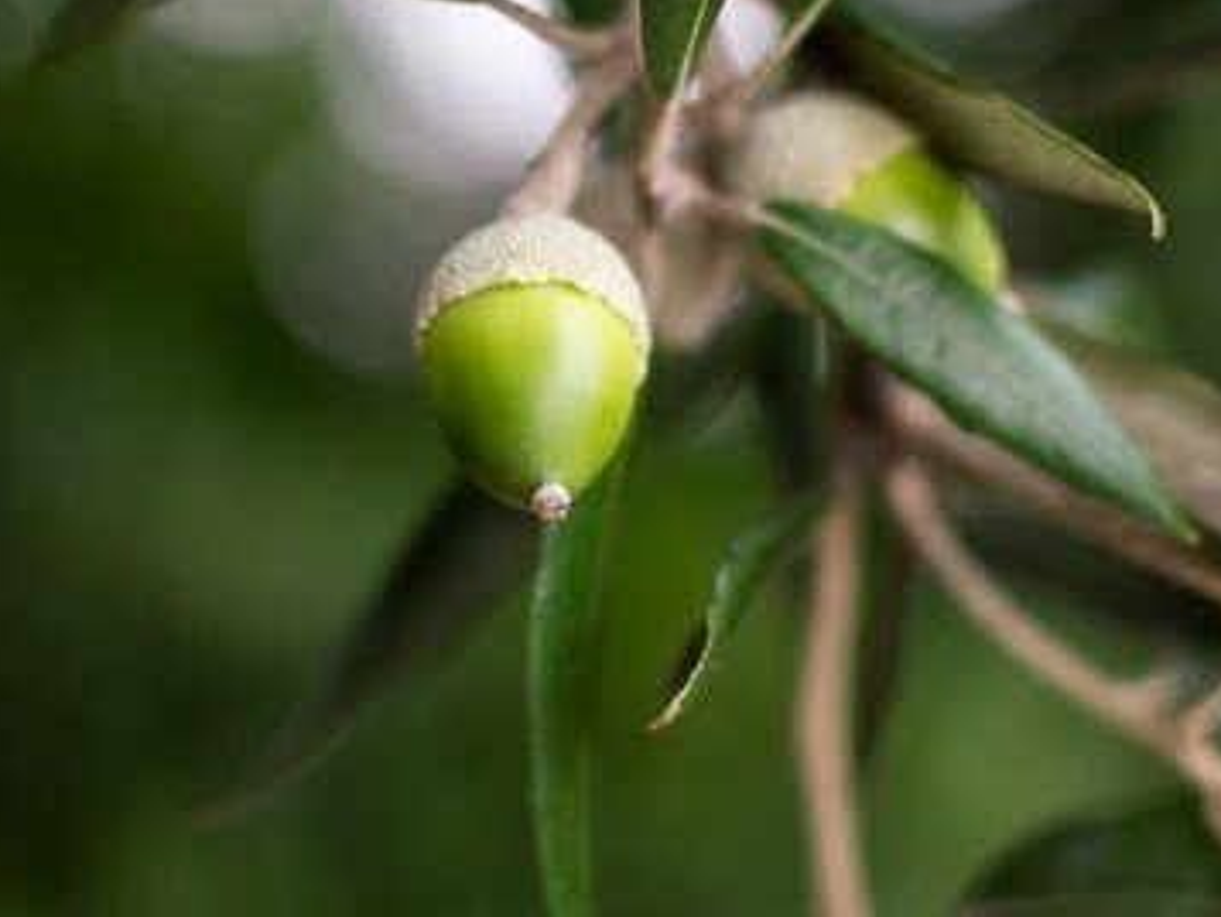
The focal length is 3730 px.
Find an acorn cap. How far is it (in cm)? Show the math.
Pixel: (535, 265)
Edge pixels: (439, 261), (634, 278)
Size in the image = √((634 − 439)² + (278 − 261)²) = 196 px
True size ≈ 1.4 cm
Depth = focal length × true size ÷ size in the image = 3730 × 1.4 ÷ 196 = 26.6 cm
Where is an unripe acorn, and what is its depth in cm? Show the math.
Pixel: (531, 357)
Edge pixels: (528, 217), (542, 518)
Size in the image = √((542 − 528)² + (518 − 217)²) = 301 px
True size ≈ 2.1 cm
Depth = focal length × true size ÷ size in the image = 3730 × 2.1 ÷ 301 = 26.0 cm
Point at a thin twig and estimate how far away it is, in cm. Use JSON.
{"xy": [1120, 528], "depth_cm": 32.0}
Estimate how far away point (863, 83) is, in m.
0.299
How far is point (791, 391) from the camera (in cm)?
38.1
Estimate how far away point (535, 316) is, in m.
0.264
